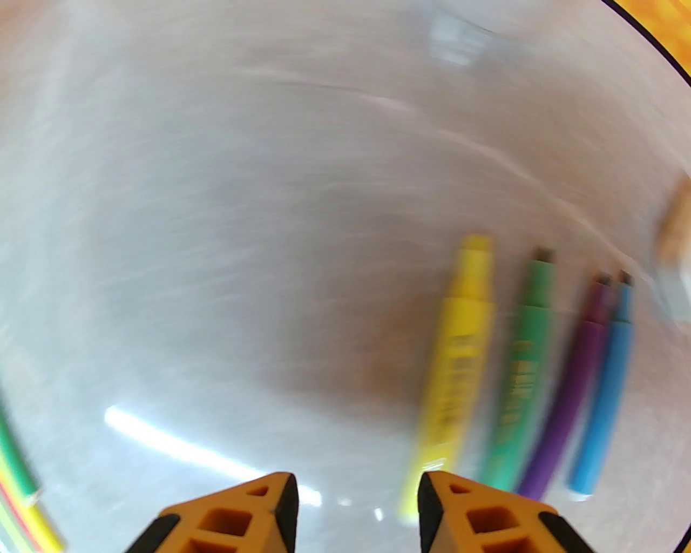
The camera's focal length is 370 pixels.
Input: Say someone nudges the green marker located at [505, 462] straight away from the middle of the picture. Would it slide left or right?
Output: right
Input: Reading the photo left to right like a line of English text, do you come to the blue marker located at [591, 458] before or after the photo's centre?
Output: after
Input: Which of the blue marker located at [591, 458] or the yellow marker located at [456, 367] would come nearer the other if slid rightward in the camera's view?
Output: the yellow marker
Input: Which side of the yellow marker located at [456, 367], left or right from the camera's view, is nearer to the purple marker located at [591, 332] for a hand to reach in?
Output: right
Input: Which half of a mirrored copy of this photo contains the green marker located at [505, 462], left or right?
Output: left
